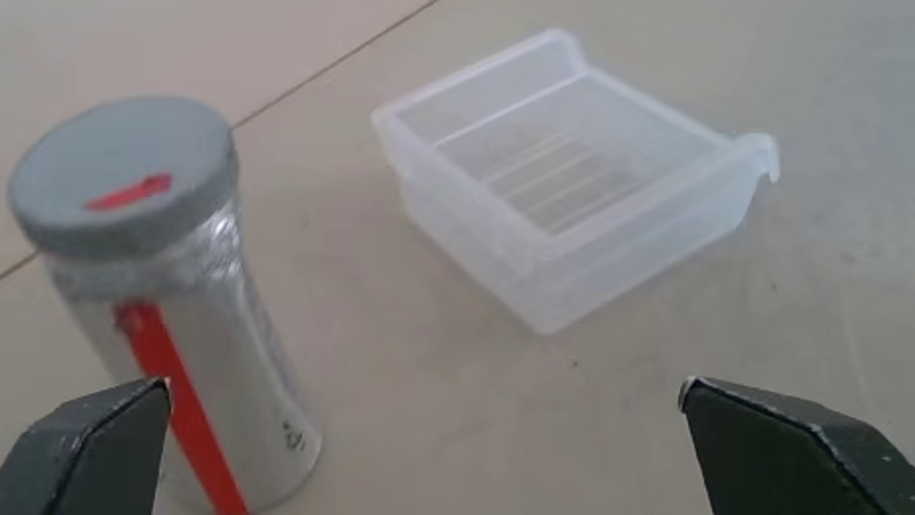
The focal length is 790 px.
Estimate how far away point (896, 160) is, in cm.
29.0
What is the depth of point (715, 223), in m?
0.27
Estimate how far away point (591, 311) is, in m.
0.26
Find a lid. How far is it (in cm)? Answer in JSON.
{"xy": [136, 171], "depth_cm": 16.2}
